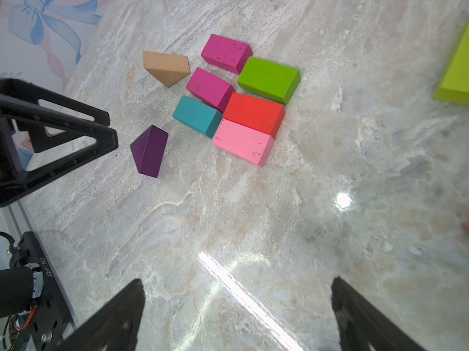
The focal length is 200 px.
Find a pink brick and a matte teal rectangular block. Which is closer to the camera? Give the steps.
Pink brick: at (246, 142), depth: about 19.9 cm
Matte teal rectangular block: at (193, 113), depth: about 23.5 cm
Comparison: 19.9 < 23.5
Closer to the camera: pink brick
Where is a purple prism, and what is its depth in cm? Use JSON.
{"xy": [148, 146], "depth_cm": 24.0}
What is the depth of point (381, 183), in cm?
15.8
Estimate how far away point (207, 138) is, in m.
0.239
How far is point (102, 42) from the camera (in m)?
0.390
